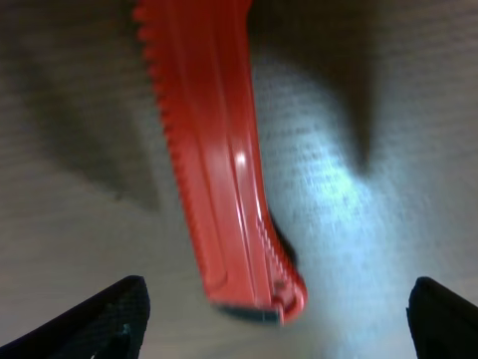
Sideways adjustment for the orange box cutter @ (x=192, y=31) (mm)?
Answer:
Something like 17 mm to the left.
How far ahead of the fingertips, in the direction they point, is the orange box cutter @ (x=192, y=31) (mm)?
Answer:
About 7 mm.
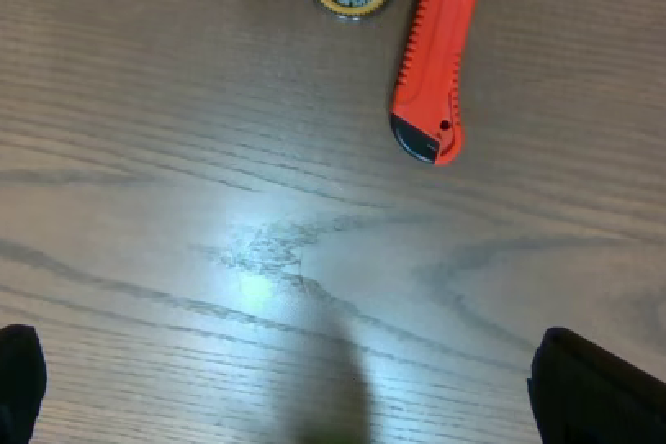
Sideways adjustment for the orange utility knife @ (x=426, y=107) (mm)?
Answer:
Something like 70 mm to the right.
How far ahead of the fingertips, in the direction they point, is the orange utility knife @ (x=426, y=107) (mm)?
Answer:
About 171 mm.
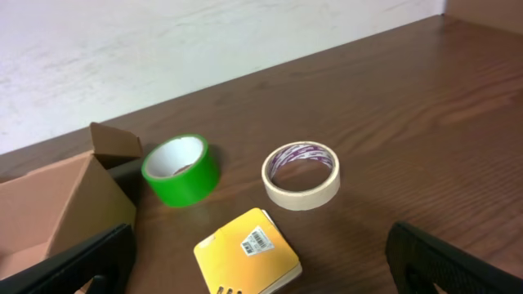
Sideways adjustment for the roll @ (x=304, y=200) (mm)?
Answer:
Something like 46 mm to the right.
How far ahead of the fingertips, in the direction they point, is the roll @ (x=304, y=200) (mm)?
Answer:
About 157 mm.
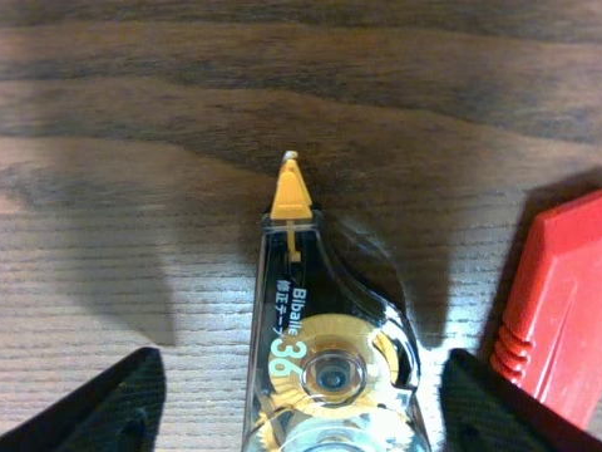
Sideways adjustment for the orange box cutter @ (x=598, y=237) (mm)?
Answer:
Something like 59 mm to the right.
